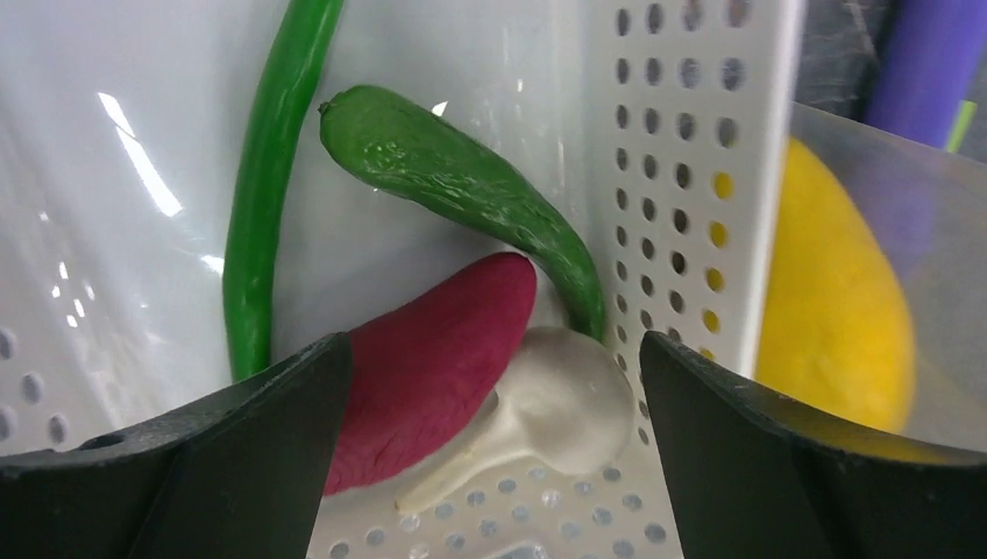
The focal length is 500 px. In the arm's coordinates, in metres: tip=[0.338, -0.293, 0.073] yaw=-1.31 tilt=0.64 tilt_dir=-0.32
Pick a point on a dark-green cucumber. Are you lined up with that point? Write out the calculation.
Dark-green cucumber: at (396, 146)
Going straight down, the gripper lands at: (468, 312)
Gap right in the picture ≈ -0.021 m
Gap up in the picture ≈ 0.056 m
Picture right, in the arm's axes = (cos(yaw), sin(yaw)) = (cos(-1.31), sin(-1.31)) = (0.258, -0.966)
Picture up, in the arm's axes = (-sin(yaw), cos(yaw)) = (0.966, 0.258)
Move = gap right × picture right + gap up × picture up = -0.021 × (0.258, -0.966) + 0.056 × (0.966, 0.258) = (0.049, 0.035) m
New position = tip + move = (0.338, -0.293) + (0.049, 0.035) = (0.387, -0.258) m
Distance to move = √(0.049² + 0.035²) = 0.060 m
Lined up (within 0.02 m)? 0.060 ≥ 0.02, so no
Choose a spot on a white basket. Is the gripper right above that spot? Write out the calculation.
White basket: at (125, 101)
Going straight down, the gripper lands at: (468, 312)
Gap right in the picture ≈ -0.089 m
Gap up in the picture ≈ 0.068 m
Picture right, in the arm's axes = (cos(yaw), sin(yaw)) = (cos(-1.31), sin(-1.31)) = (0.258, -0.966)
Picture up, in the arm's axes = (-sin(yaw), cos(yaw)) = (0.966, 0.258)
Move = gap right × picture right + gap up × picture up = -0.089 × (0.258, -0.966) + 0.068 × (0.966, 0.258) = (0.043, 0.104) m
New position = tip + move = (0.338, -0.293) + (0.043, 0.104) = (0.381, -0.189) m
Distance to move = √(0.043² + 0.104²) = 0.113 m
Lined up (within 0.02 m)? 0.113 ≥ 0.02, so no
